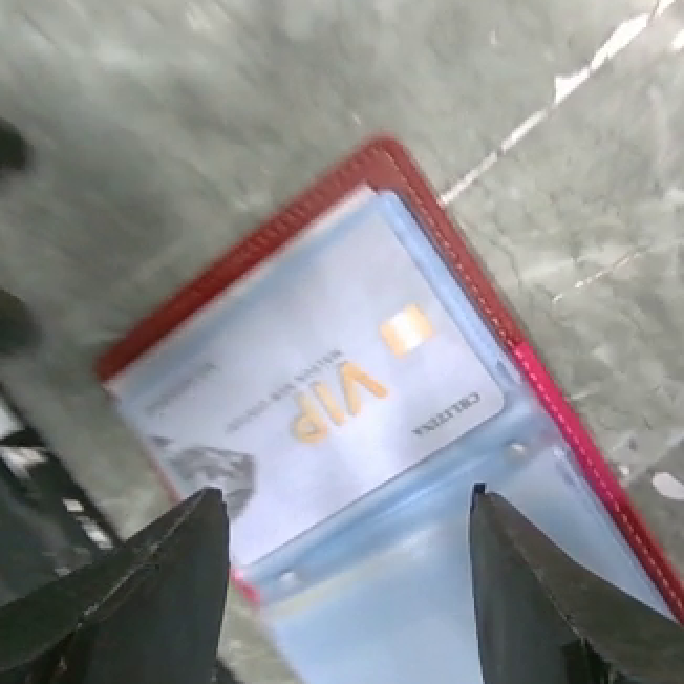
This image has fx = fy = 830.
[request] width of the white VIP credit card?
[reply] roughly 6.0 centimeters
